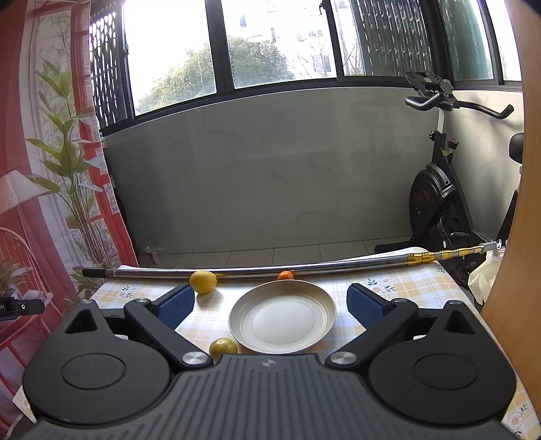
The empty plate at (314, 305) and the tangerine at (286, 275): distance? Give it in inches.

Around 4.0 inches

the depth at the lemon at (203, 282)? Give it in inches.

Around 21.3 inches

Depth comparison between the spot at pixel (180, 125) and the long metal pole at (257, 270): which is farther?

The spot at pixel (180, 125)

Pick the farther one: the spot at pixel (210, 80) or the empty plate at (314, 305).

The spot at pixel (210, 80)

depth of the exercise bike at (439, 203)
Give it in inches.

Around 37.8 inches

